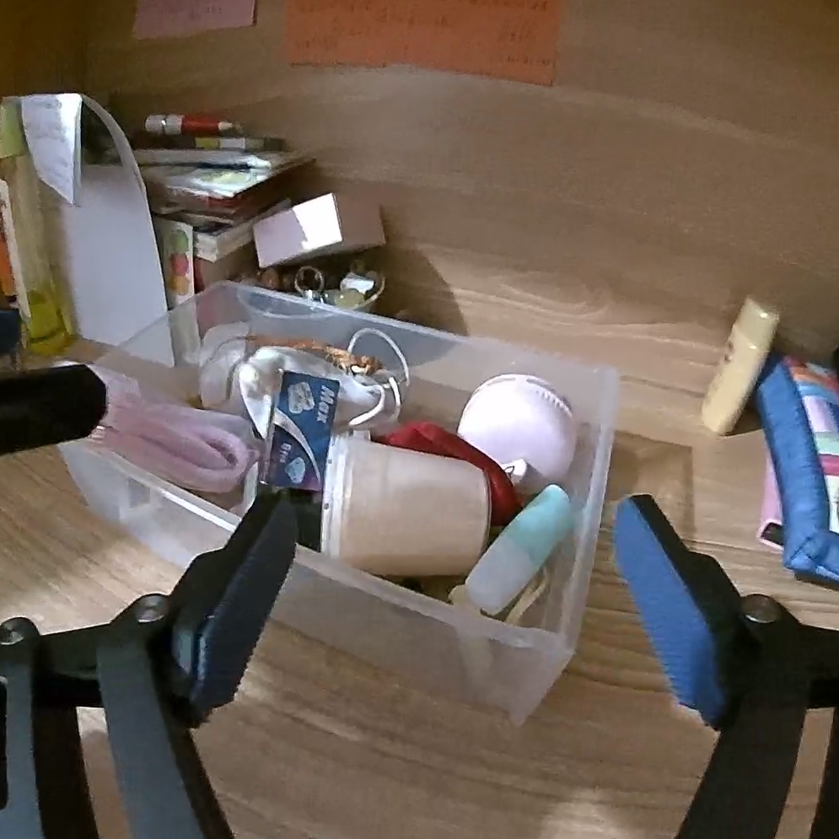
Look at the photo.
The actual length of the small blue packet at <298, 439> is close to 5 cm.
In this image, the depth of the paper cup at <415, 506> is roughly 21 cm.
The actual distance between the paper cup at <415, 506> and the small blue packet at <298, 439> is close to 5 cm.
